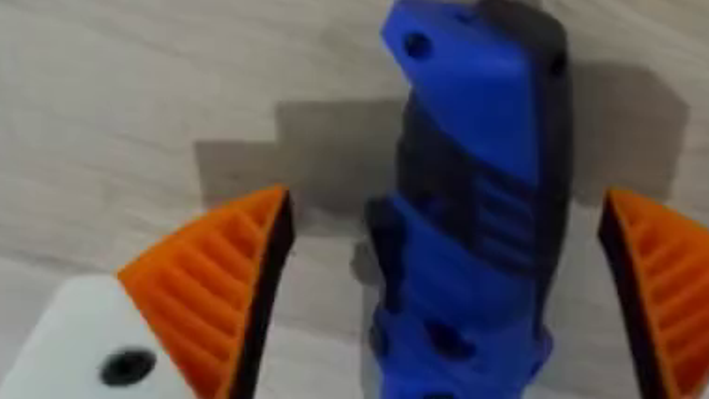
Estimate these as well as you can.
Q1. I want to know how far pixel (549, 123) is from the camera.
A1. The depth is 6.9in.

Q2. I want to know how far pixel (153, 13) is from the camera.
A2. The depth is 7.3in.

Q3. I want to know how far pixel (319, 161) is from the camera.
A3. The depth is 8.1in.

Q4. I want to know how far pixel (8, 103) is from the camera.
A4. The depth is 8.1in.

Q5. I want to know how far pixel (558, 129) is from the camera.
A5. The depth is 7.1in.

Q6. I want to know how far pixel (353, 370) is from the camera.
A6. The depth is 10.0in.

